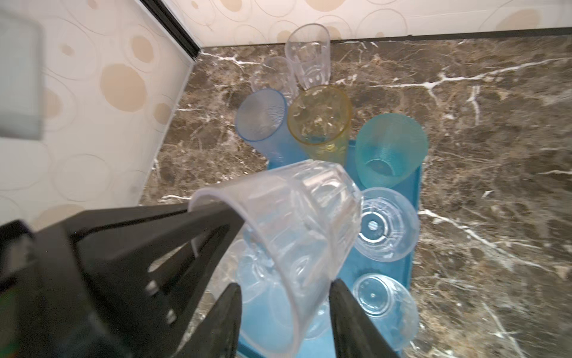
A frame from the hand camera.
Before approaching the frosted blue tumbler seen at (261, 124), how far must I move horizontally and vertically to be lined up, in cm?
Left by 4 centimeters and up by 1 centimeter

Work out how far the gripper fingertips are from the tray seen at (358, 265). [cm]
27 centimeters

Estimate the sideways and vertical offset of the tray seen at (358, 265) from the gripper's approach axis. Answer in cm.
Right by 12 centimeters and down by 17 centimeters

